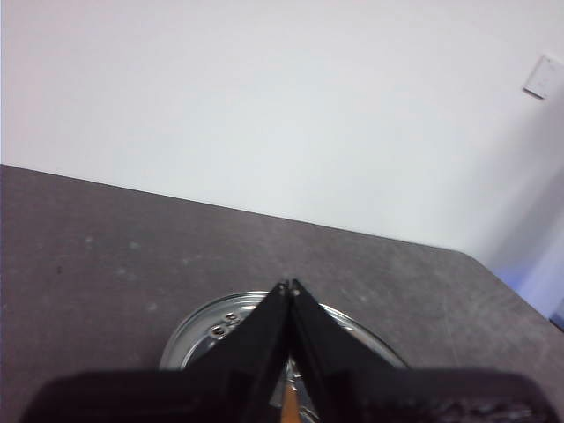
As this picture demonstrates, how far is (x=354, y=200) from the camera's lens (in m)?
1.006

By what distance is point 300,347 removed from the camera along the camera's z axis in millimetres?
98

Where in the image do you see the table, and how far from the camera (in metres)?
(107, 248), 0.601 metres

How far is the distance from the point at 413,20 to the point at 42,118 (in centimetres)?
70.6

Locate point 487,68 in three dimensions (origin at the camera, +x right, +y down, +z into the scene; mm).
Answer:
(451, -326, 911)

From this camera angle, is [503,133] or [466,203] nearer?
[503,133]

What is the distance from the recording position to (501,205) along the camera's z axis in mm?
1208

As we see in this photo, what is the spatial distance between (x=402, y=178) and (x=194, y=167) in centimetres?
52.2

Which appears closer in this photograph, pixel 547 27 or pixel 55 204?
pixel 55 204

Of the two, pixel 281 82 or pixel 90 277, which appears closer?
pixel 90 277

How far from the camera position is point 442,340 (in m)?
0.736

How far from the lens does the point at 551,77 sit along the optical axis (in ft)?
3.172

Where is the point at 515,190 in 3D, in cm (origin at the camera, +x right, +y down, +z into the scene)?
(67.3, -6.3, 119.1)

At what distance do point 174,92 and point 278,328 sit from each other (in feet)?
2.302

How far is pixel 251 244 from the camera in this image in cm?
77.8

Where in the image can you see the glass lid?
(207, 330)

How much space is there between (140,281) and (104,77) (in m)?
0.357

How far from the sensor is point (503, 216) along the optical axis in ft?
4.081

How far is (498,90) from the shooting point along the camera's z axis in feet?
3.131
